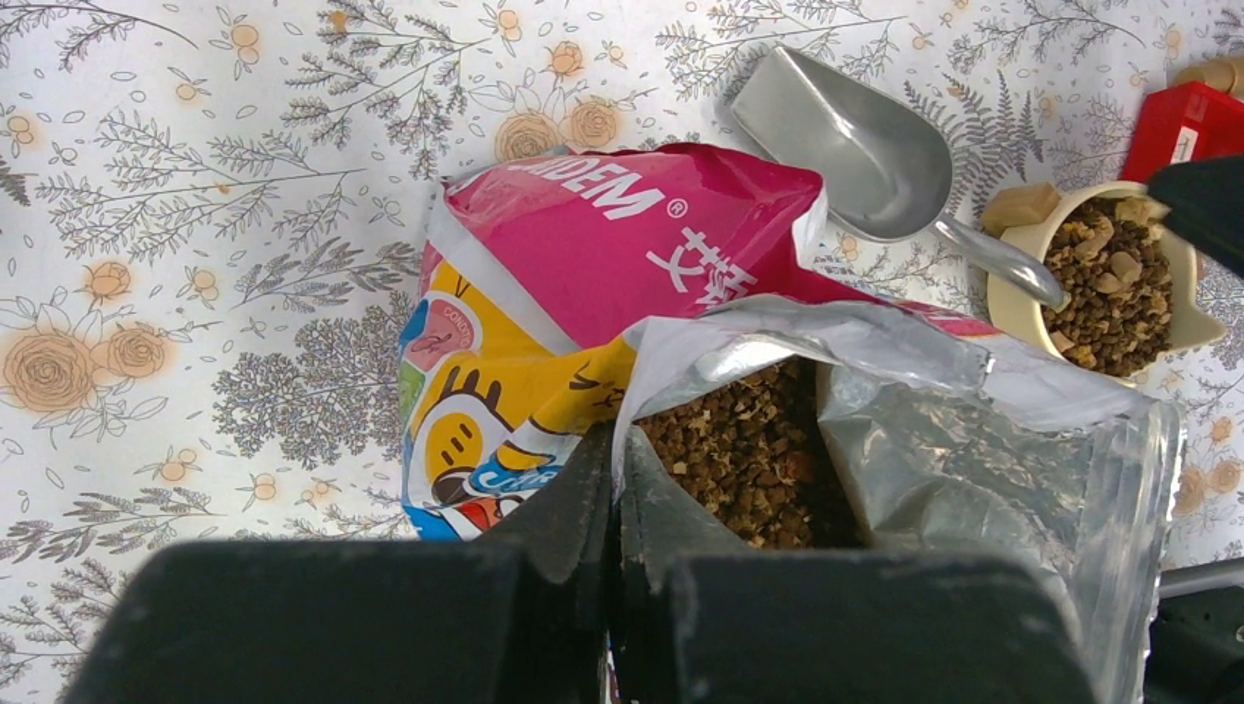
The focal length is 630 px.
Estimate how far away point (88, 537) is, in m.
0.338
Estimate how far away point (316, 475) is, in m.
0.359
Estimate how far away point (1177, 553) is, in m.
0.498
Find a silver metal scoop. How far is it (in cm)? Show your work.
Position in the image: (831, 125)
Edge pixels: (755, 73), (1059, 307)
Apparent size = √((1059 - 755)² + (307 - 73)²) = 384 px
True size ≈ 23.3 cm
Distance = focal length · true size / apparent size = 630 · 23.3 / 384 = 38.2 cm
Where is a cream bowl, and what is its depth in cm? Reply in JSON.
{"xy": [1012, 308], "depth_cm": 40.1}
